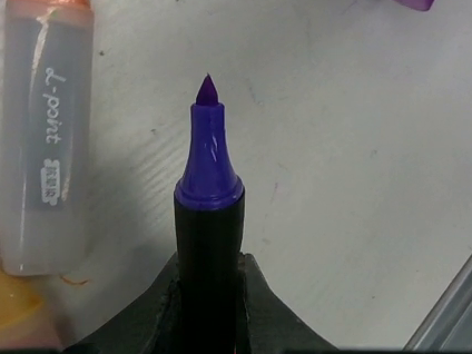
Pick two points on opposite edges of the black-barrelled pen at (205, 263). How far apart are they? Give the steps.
Real span ≈ 1.5 cm
Opposite edges: (178, 263), (237, 263)
Span in pixels = 237 - 178 = 59 px
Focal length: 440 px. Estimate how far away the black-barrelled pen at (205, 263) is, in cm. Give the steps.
Distance from the camera = focal length × real span / span in pixels = 440 × 1.5 / 59 = 11.2 cm
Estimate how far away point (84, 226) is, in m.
0.134
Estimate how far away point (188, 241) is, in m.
0.105
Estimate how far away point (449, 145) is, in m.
0.235
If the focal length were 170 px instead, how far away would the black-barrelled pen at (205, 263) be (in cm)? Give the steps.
Distance from the camera = focal length × real span / span in pixels = 170 × 1.5 / 59 = 4.3 cm
